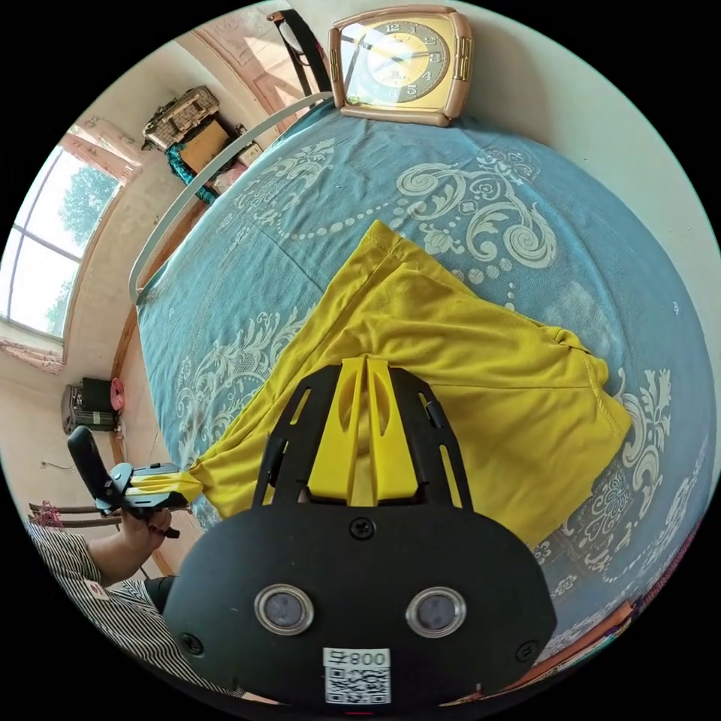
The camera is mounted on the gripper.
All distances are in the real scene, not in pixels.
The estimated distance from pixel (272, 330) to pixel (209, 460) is 20.7 cm.
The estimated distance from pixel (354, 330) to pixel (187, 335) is 36.8 cm.
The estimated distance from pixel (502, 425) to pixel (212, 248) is 60.1 cm.
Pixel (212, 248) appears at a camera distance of 36.4 cm.
